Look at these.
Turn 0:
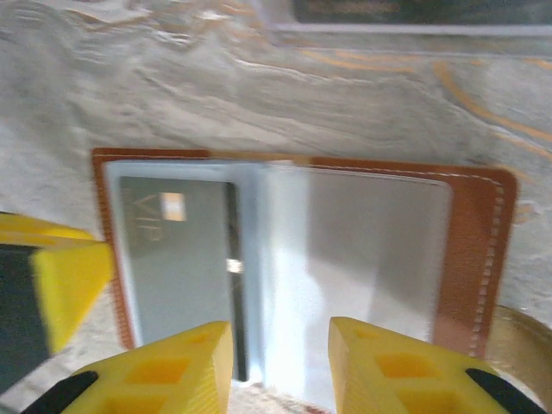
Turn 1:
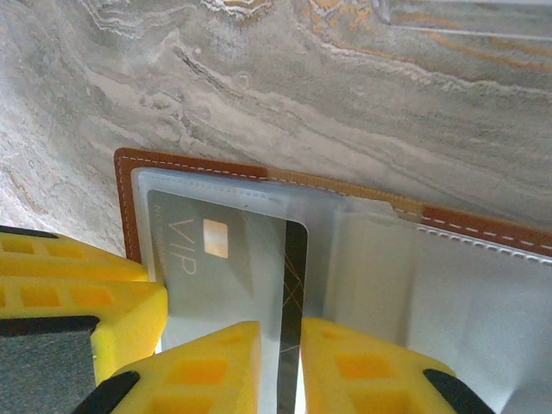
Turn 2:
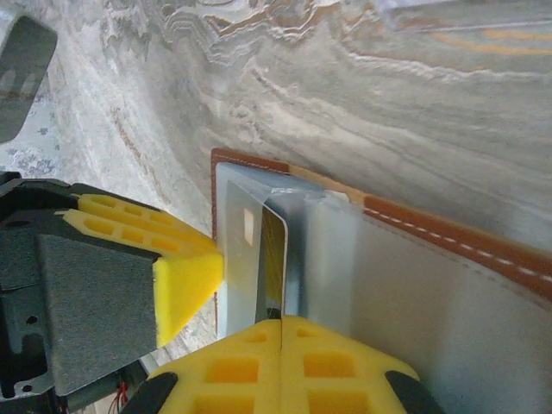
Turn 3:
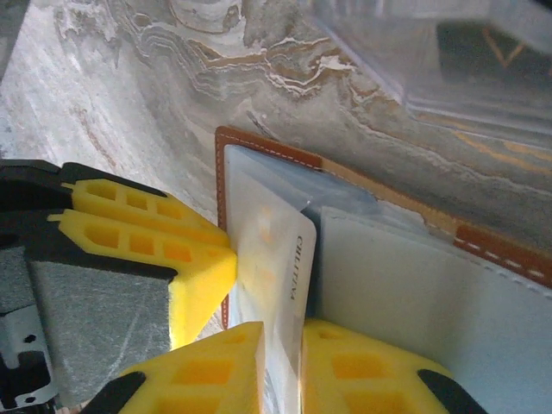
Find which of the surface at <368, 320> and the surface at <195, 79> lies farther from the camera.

the surface at <195, 79>

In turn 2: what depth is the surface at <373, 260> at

roughly 0.090 metres

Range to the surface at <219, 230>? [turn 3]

roughly 0.138 metres

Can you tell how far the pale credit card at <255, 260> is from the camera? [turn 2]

roughly 0.127 metres

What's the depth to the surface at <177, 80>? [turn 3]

roughly 0.148 metres

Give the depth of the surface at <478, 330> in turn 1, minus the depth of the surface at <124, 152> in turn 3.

-0.133 metres

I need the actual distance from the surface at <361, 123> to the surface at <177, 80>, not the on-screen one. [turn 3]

roughly 0.094 metres

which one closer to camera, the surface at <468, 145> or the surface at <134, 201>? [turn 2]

the surface at <468, 145>

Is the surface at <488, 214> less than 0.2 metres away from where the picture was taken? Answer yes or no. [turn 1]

yes

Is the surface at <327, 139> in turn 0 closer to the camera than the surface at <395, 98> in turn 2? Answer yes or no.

no

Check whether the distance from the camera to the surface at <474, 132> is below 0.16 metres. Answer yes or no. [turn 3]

yes

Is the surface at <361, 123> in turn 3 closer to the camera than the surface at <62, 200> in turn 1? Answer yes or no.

yes

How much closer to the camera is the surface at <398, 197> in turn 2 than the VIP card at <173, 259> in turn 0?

0.049 metres

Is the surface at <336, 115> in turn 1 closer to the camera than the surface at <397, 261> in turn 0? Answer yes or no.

yes

